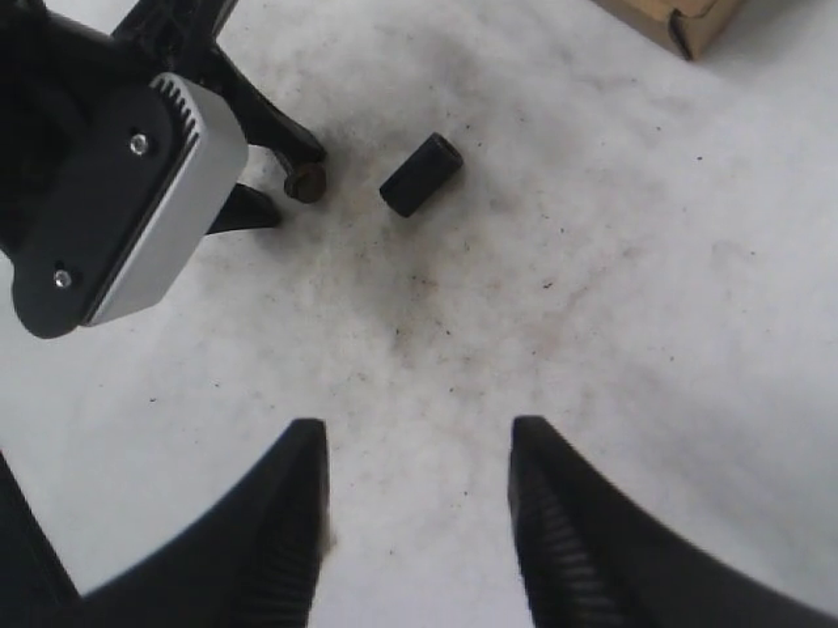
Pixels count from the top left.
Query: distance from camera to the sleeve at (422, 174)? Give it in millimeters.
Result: 262
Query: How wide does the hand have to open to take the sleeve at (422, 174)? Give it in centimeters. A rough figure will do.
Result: 2
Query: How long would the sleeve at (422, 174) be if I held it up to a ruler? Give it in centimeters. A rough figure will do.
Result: 4
